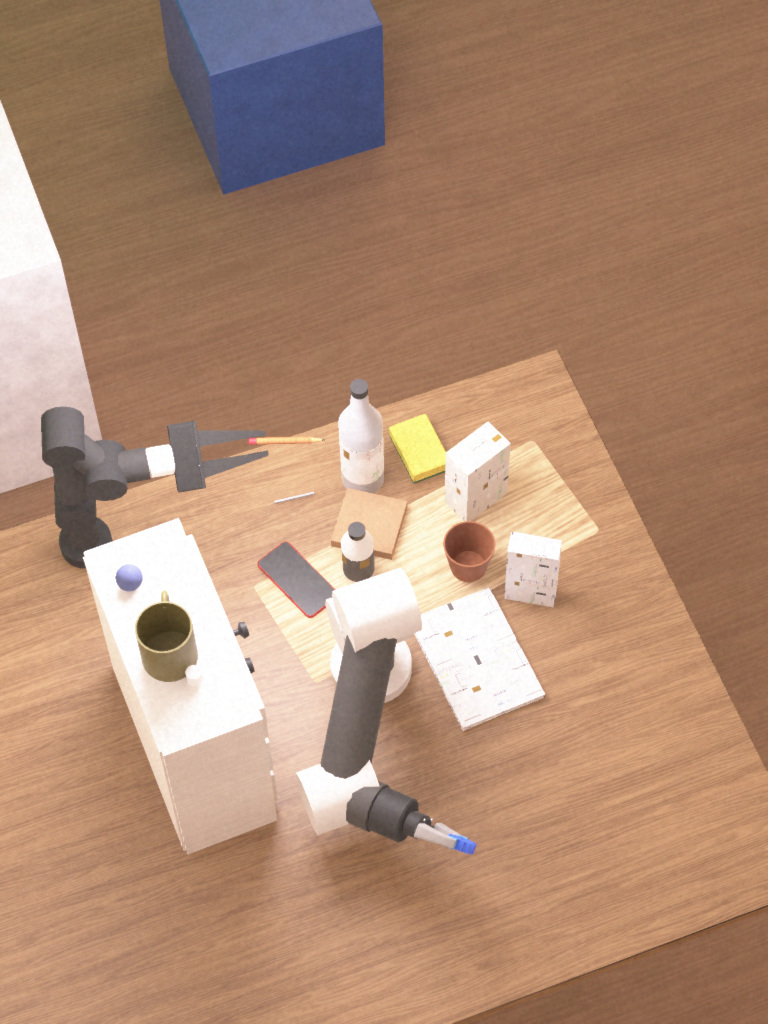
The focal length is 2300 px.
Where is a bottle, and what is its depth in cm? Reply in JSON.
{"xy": [357, 554], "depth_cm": 389.2}
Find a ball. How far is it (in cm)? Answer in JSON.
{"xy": [129, 577], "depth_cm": 350.1}
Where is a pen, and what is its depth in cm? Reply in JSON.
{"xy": [283, 440], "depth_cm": 379.3}
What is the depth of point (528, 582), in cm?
390.1
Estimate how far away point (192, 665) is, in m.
3.441
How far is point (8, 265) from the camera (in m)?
4.475
